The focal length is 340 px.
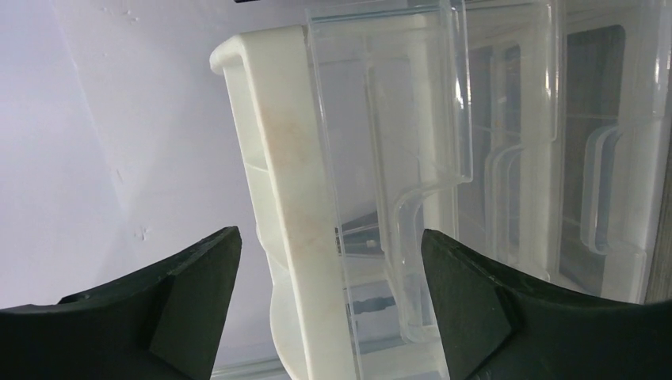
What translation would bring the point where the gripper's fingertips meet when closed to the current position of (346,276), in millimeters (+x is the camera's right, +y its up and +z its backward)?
(9, -32, -53)

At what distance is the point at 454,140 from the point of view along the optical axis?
0.18 metres

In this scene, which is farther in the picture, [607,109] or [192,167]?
[192,167]

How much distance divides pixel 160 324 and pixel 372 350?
0.598 ft

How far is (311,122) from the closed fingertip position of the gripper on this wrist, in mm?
61

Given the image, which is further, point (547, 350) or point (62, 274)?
point (62, 274)

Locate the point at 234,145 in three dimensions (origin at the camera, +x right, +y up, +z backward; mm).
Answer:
(-190, 85, -639)

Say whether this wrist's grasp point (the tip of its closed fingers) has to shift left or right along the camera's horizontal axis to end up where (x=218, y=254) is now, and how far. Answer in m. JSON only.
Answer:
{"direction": "left", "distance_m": 0.038}

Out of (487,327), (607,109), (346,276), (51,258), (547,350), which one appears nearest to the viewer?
(547,350)

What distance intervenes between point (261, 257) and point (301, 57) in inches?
23.39

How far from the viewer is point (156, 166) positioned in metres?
0.64

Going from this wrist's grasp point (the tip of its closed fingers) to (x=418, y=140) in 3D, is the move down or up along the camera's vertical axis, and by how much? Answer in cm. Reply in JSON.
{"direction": "up", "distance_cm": 4.6}

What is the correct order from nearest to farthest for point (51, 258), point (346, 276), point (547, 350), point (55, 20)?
1. point (547, 350)
2. point (346, 276)
3. point (55, 20)
4. point (51, 258)

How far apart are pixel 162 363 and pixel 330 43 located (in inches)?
6.08

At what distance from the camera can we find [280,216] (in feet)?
0.63

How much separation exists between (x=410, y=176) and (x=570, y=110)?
159 mm

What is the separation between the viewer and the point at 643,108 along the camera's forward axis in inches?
8.04

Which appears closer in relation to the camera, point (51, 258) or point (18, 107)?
point (18, 107)

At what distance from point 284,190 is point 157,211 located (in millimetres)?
575

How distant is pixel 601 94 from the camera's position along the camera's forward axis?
0.23 meters

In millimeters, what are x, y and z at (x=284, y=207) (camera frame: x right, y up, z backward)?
(-28, -9, -188)

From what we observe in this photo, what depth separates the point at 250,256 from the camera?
0.70 m

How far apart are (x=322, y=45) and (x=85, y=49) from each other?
0.59 metres

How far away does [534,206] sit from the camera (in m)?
0.21

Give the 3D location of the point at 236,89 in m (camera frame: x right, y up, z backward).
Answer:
(-0.066, 0.067, -0.225)

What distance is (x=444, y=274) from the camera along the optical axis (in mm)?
118

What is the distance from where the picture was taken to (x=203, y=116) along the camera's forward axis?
0.62 m
